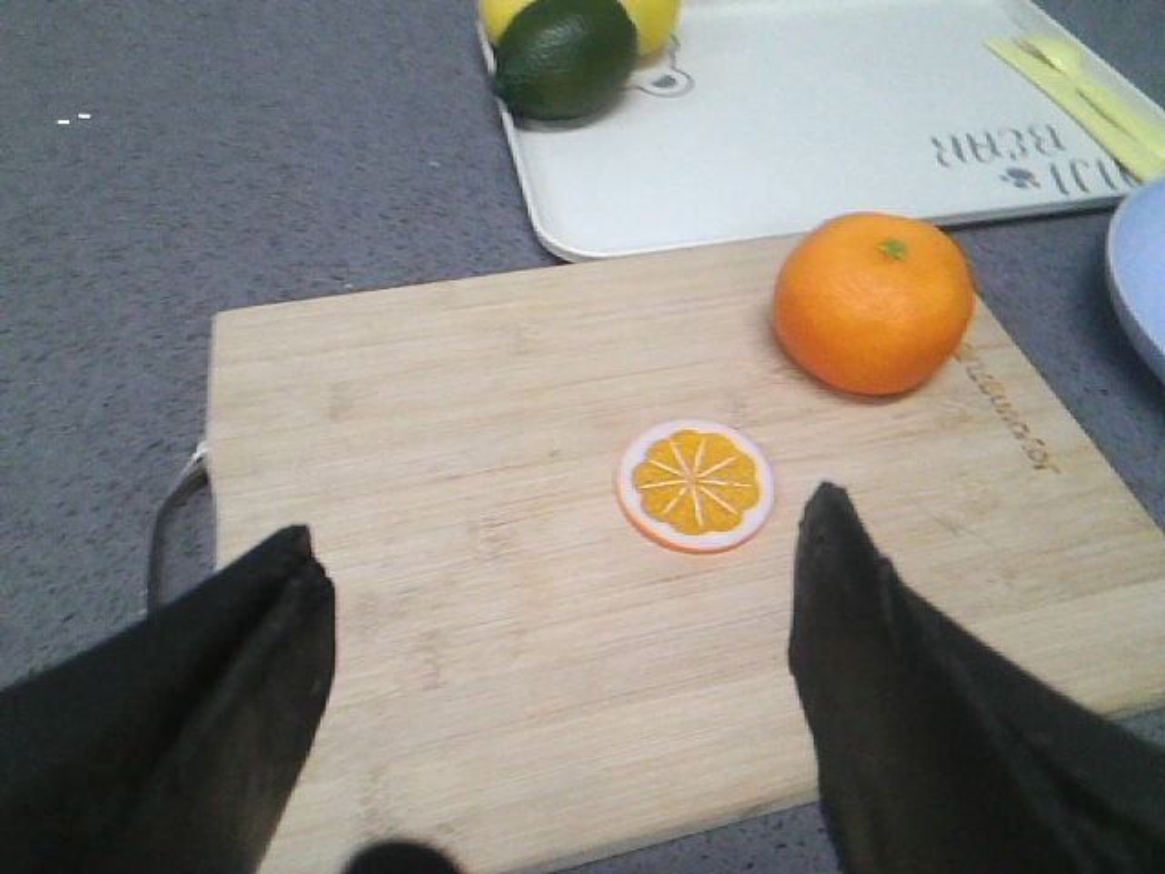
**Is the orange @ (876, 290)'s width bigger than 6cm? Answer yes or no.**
Yes.

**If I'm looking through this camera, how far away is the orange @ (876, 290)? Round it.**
Approximately 33cm.

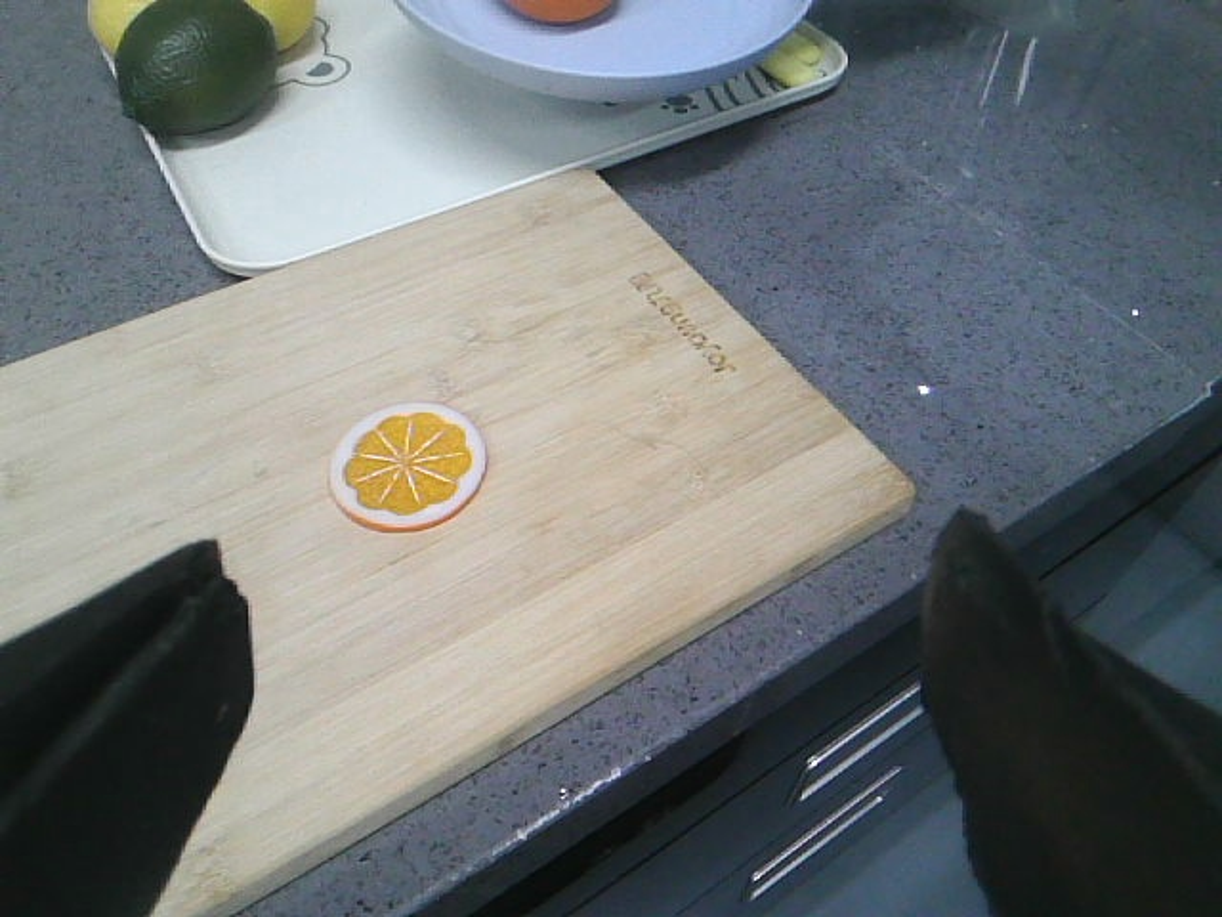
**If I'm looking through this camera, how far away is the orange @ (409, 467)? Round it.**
Approximately 35cm.

